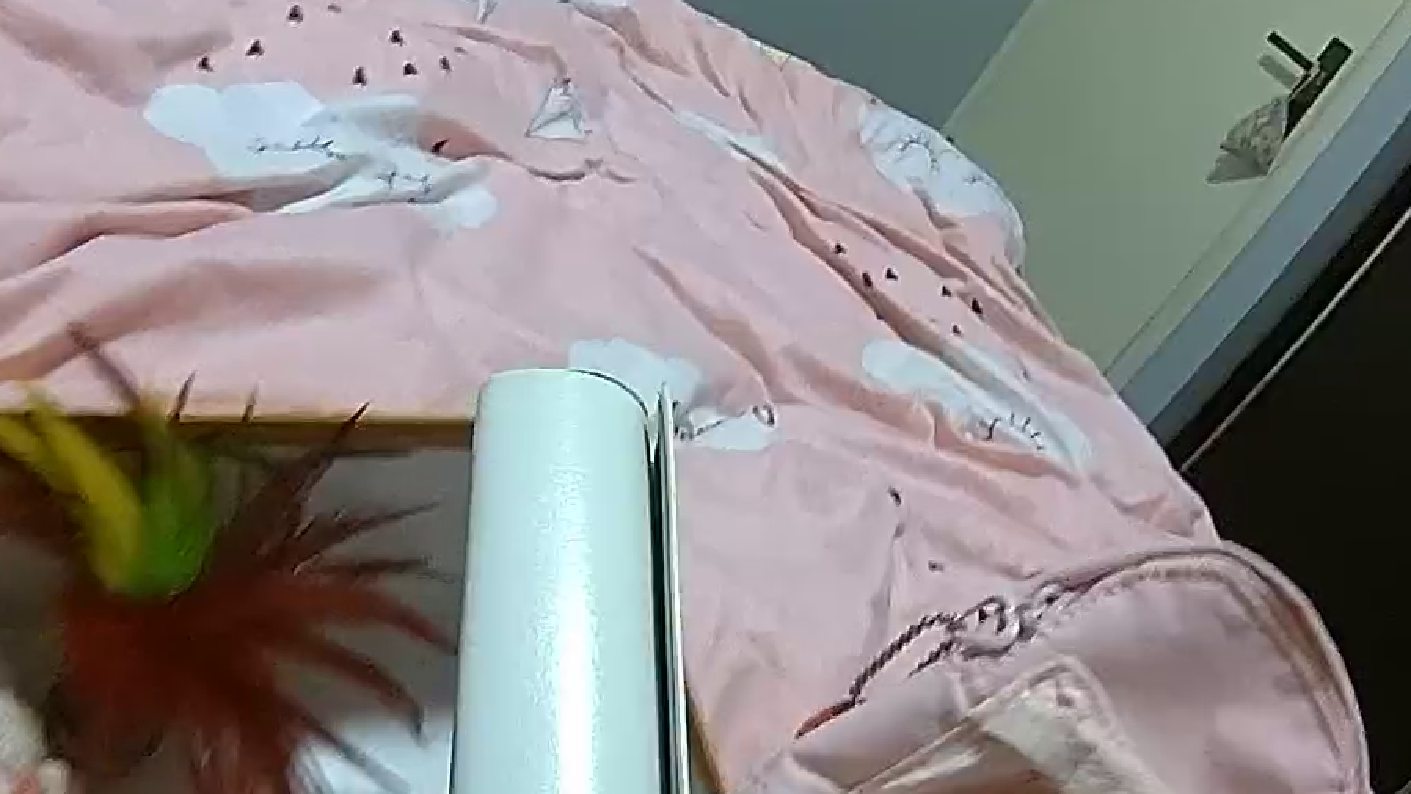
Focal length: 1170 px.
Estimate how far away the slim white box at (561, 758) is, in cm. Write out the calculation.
True size ≈ 2.6 cm
Endpoints: (452, 758), (689, 758)
Apparent size = 689 − 452 = 237 px
Distance = focal length × true size ÷ apparent size = 1170 × 2.6 ÷ 237 = 12.8 cm
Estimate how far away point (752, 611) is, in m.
0.46
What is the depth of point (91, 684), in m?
0.30
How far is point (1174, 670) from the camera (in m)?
0.18
